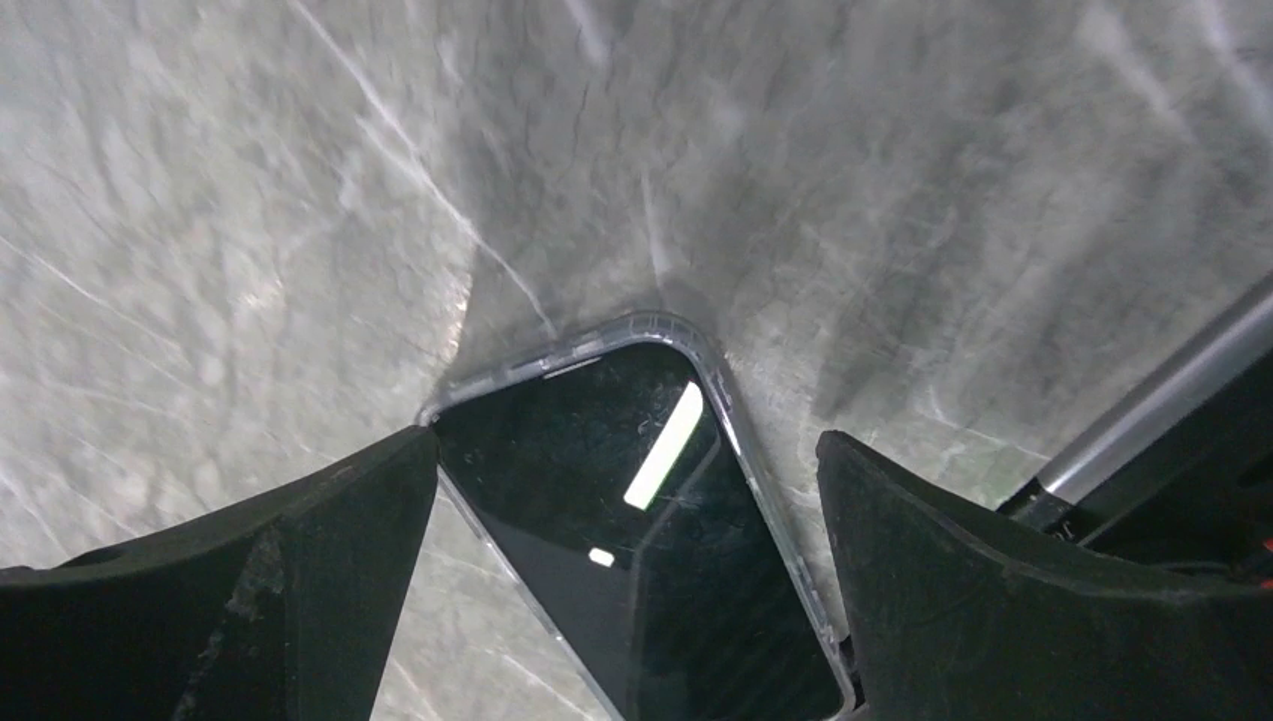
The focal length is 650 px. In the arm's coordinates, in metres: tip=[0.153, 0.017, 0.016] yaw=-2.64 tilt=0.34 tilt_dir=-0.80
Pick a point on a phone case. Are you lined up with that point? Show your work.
Phone case: pixel (665, 329)
Where the gripper would land: (626, 425)
Gap right in the picture ~ 0.009 m
Gap up in the picture ~ 0.024 m
Picture right, in the arm's axes = (cos(yaw), sin(yaw)) = (cos(-2.64), sin(-2.64)) = (-0.877, -0.481)
Picture up, in the arm's axes = (-sin(yaw), cos(yaw)) = (0.481, -0.877)
Move = gap right * picture right + gap up * picture up = 0.009 * (-0.877, -0.481) + 0.024 * (0.481, -0.877) = (0.004, -0.025) m
New position = tip + move = (0.153, 0.017) + (0.004, -0.025) = (0.157, -0.008) m
Distance to move = sqrt(0.004**2 + (-0.025)**2) = 0.025 m
Lined up (within 0.02 m)? 0.025 >= 0.02, so no
